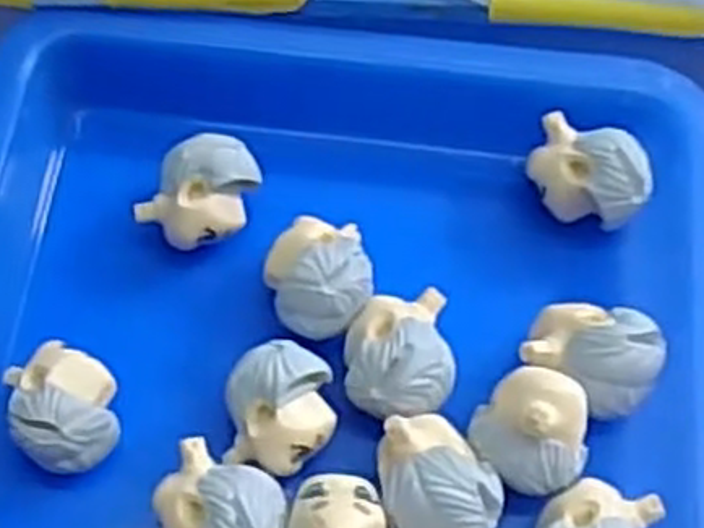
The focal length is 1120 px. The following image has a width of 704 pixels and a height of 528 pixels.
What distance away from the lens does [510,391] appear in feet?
0.778

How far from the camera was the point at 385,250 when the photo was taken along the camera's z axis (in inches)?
11.28

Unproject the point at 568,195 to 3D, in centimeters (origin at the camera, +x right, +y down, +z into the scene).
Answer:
(5.0, -1.6, 26.8)

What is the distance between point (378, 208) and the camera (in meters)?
0.284

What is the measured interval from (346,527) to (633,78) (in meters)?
0.127

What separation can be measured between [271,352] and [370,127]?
2.85 inches

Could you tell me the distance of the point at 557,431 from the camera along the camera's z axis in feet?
0.760

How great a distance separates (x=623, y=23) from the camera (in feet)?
0.909

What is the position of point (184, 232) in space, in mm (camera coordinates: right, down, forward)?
(-39, -7, 258)

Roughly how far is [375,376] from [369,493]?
0.080ft

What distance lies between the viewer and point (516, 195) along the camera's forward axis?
0.925 feet

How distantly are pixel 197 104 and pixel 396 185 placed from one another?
0.177 feet

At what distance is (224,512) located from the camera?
22.0cm

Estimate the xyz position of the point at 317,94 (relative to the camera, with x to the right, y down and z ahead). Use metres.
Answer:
(-0.009, -0.042, 0.280)

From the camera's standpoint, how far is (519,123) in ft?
0.912

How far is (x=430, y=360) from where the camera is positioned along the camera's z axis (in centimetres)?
24.1

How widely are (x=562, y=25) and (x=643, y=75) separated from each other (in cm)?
2.2

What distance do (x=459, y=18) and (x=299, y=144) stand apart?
1.94 inches
